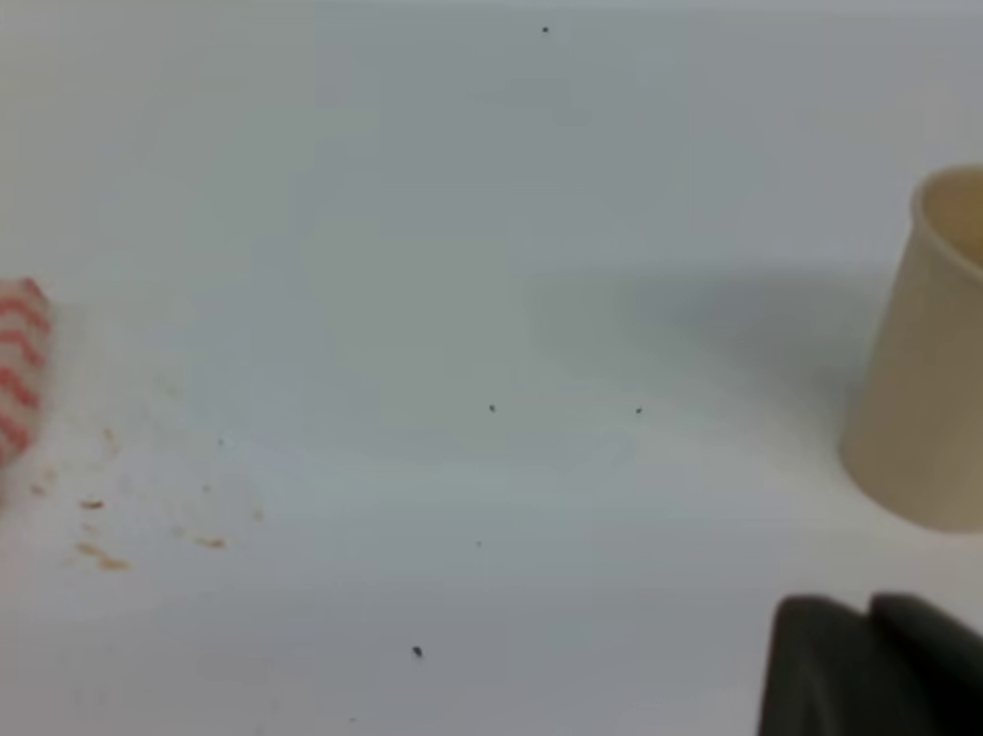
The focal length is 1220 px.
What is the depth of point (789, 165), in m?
0.529
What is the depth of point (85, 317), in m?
0.385
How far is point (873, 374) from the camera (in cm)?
36.8
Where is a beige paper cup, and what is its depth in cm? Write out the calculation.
Location: (951, 355)
Opposite edges: (930, 177), (930, 528)
Size in pixels = 528 - 177 = 351 px
Real size: about 10.4 cm
Distance from the camera = focal length * real size / size in pixels = 1220 * 10.4 / 351 = 36.1 cm
